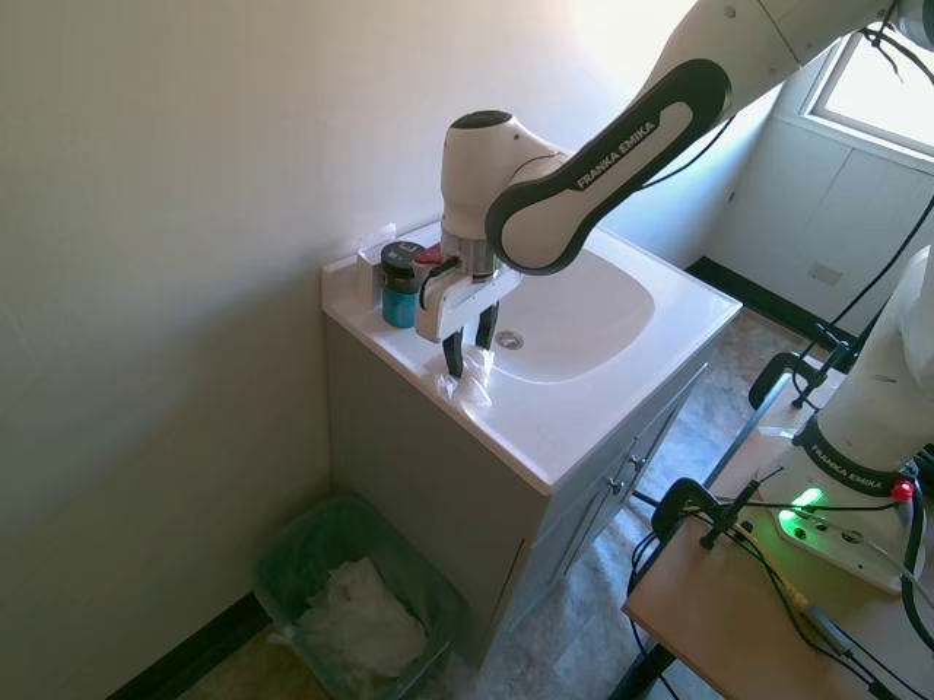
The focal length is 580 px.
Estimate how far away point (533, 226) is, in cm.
55.8
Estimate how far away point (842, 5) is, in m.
0.46
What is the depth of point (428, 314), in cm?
69.8
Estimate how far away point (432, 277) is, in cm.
67.8
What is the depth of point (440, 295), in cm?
68.4
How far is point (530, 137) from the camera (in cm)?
63.1
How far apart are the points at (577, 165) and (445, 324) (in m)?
0.26
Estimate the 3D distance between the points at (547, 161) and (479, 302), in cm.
21.1
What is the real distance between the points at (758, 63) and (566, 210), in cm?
19.7
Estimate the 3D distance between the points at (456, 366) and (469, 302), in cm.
10.4
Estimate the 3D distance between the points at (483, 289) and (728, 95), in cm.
36.0
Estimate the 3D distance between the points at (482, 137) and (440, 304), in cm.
19.2
